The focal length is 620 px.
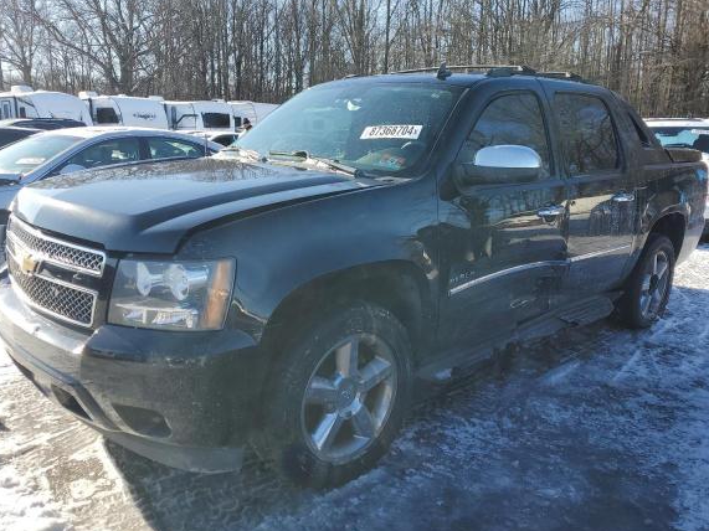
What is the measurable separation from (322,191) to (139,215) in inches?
30.3

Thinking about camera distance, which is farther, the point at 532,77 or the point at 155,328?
the point at 532,77

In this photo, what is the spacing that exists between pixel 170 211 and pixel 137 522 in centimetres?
131

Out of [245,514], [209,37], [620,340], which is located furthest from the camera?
[209,37]

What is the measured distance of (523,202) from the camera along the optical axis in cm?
351

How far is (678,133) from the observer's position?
35.2 feet

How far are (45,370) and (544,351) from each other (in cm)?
355

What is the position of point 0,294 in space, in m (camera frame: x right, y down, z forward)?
(-1.71, 0.14, 3.00)

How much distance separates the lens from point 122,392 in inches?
90.5

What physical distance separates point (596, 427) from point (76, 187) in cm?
306

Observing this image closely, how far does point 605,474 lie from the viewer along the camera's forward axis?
3094 millimetres

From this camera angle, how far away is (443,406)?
12.3 ft

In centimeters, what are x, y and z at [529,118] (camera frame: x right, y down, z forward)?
(106, -89, 378)

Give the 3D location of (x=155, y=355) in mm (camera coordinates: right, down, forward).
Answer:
(-715, 324, 2231)

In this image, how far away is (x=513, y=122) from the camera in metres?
3.65

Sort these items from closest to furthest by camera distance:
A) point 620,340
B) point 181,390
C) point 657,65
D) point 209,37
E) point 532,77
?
point 181,390 < point 532,77 < point 620,340 < point 657,65 < point 209,37

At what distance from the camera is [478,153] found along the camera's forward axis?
10.3 feet

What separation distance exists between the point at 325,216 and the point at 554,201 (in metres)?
1.75

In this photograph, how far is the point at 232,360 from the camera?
7.56 ft

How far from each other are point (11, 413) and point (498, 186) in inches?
117

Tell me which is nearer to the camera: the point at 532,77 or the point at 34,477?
the point at 34,477

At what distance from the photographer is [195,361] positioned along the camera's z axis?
224 centimetres
